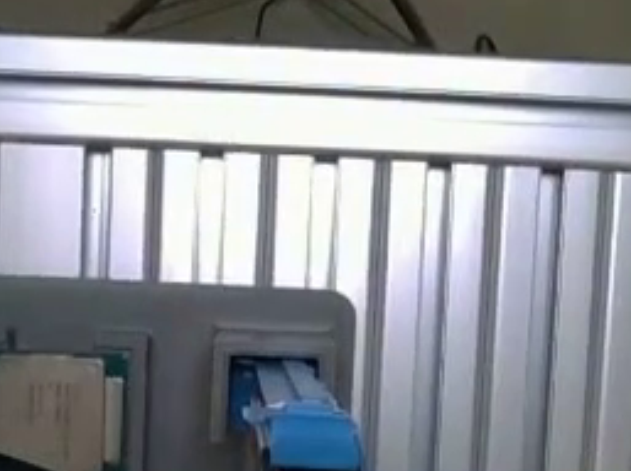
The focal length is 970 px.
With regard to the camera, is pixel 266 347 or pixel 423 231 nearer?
pixel 266 347

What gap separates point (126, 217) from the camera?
339 mm

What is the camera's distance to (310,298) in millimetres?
337

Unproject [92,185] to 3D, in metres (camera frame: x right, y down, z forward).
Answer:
(-0.079, -0.017, 0.340)

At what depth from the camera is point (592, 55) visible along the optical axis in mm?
1222

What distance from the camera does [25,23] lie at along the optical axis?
116.0cm

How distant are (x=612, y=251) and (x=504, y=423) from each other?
73mm

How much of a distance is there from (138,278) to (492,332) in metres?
0.127

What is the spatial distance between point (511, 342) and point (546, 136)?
7.4cm

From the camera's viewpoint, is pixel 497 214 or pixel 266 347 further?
pixel 497 214

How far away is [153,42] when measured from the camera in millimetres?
342

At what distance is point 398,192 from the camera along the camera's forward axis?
347 millimetres

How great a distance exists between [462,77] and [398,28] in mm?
791

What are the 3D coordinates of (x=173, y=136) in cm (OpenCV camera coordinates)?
(-5.0, -3.4, 34.1)

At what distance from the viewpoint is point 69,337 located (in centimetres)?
32.5

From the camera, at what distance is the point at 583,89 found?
13.81 inches

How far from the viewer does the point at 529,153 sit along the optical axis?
0.350 m

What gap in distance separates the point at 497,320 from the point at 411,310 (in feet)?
0.102

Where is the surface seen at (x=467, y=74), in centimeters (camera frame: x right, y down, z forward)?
(5.3, -5.6, 34.8)

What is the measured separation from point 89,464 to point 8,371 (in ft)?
0.135
